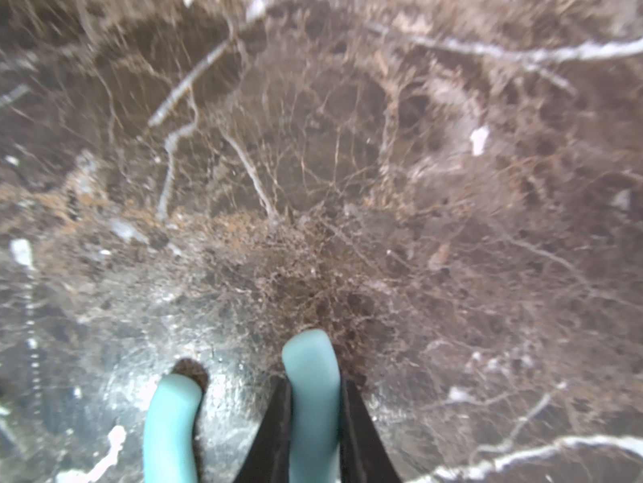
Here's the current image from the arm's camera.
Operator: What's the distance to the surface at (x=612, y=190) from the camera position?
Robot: The depth is 12.3 centimeters.
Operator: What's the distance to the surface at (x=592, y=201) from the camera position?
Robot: The depth is 12.3 centimeters.
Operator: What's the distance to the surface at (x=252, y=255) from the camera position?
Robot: The depth is 11.1 centimeters.
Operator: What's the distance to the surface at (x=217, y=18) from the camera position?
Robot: The depth is 10.8 centimeters.
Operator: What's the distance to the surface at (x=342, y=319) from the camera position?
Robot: The depth is 11.5 centimeters.
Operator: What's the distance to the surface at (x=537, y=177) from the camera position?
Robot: The depth is 12.0 centimeters.
